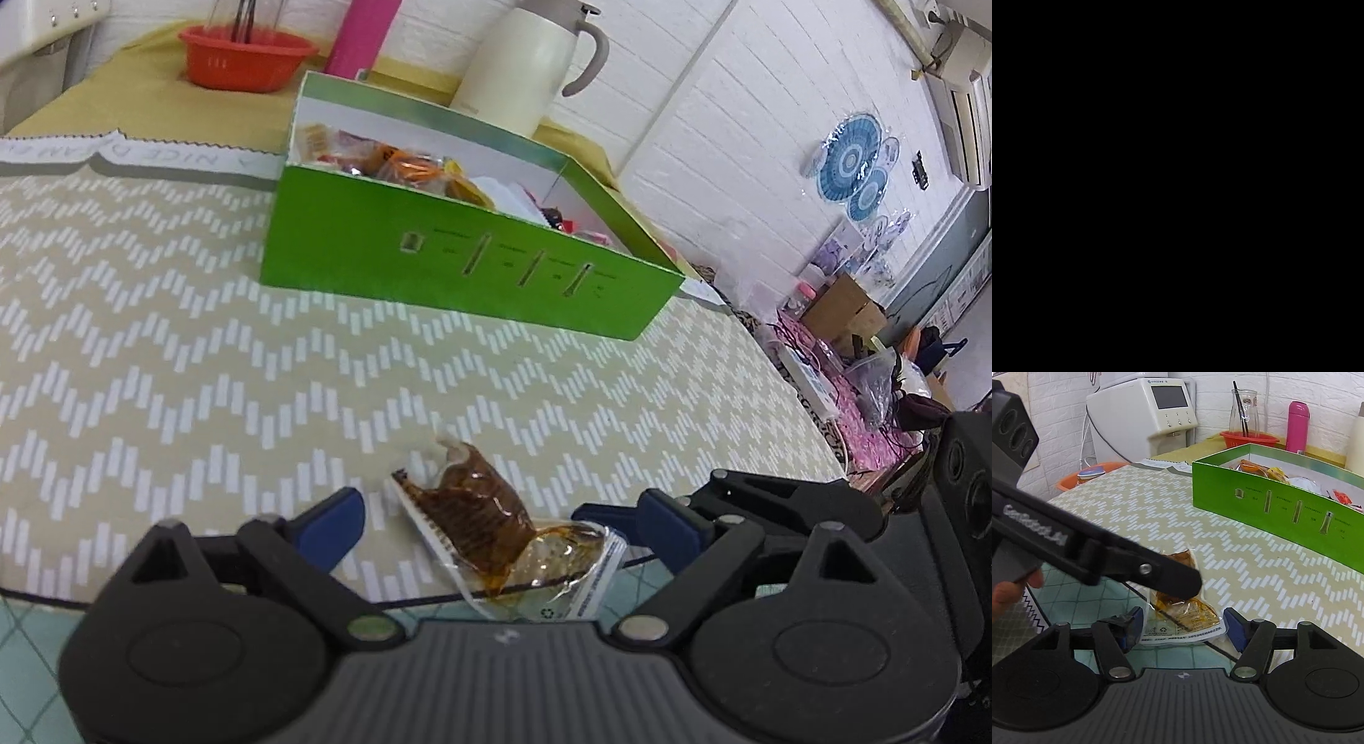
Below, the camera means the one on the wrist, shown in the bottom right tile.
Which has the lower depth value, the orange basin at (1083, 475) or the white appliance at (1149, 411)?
Closer: the white appliance
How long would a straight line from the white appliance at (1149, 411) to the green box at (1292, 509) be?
Roughly 24 inches in a straight line.
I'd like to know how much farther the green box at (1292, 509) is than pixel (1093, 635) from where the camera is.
Something like 5 inches.
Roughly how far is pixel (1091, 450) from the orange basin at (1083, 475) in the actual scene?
Roughly 14 inches in a straight line.
